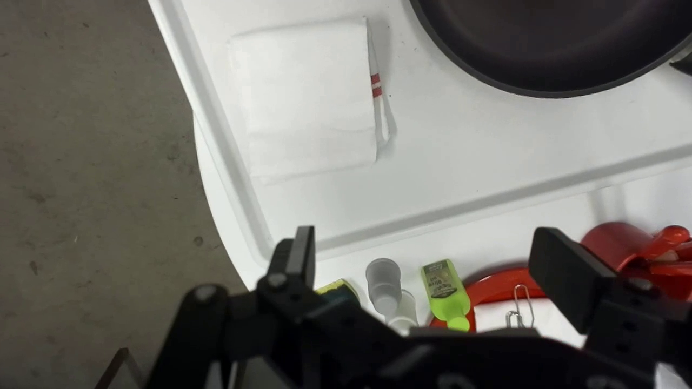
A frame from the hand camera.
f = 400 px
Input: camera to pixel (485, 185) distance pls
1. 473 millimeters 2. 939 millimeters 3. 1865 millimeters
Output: 1
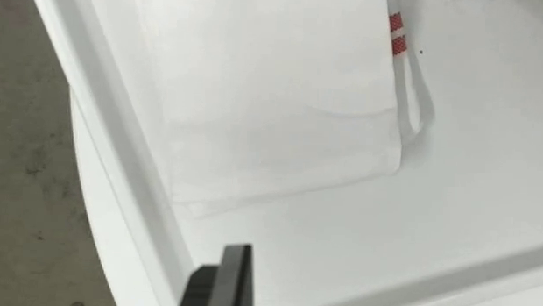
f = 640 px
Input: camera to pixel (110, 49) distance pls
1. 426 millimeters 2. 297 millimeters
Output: 1
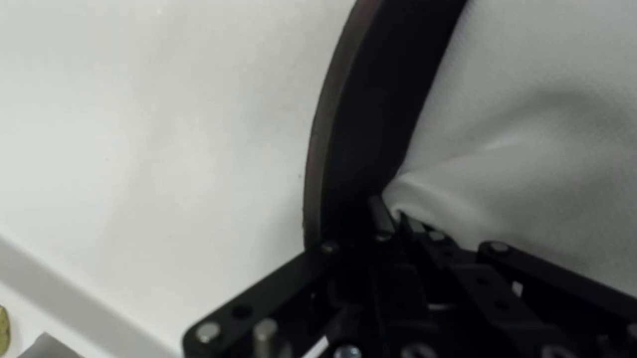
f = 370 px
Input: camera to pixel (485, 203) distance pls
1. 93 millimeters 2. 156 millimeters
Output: 2
